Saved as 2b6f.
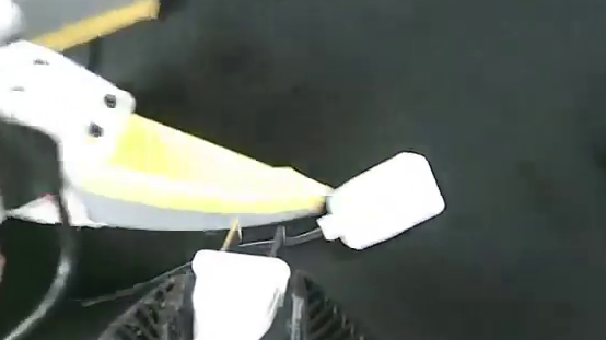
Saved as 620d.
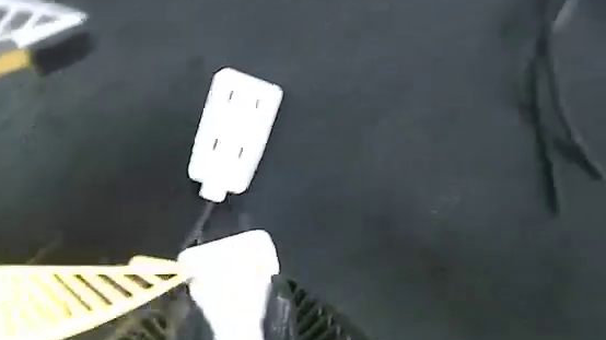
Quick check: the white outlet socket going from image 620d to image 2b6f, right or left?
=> right
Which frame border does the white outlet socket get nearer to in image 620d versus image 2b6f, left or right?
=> left
